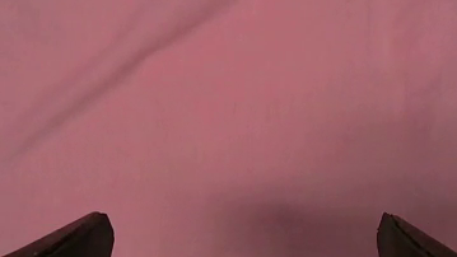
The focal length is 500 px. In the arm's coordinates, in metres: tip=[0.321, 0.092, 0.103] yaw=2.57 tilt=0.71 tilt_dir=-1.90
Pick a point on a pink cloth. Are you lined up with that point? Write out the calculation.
Pink cloth: pixel (243, 57)
Where the gripper would land if lowered vertically: (292, 167)
Gap right in the image: about -0.024 m
Gap up in the image: about 0.051 m
Image right, in the arm's axes = (cos(yaw), sin(yaw)) = (cos(2.57), sin(2.57)) = (-0.841, 0.541)
Image up, in the arm's axes = (-sin(yaw), cos(yaw)) = (-0.541, -0.841)
Move = gap right * image right + gap up * image up = -0.024 * (-0.841, 0.541) + 0.051 * (-0.541, -0.841) = (-0.007, -0.056) m
Goal = tip + move = (0.321, 0.092) + (-0.007, -0.056) = (0.314, 0.036) m
Length of the move = sqrt((-0.007)^2 + (-0.056)^2) = 0.056 m
Lined up (within 0.02 m)? 0.056 >= 0.02, so no
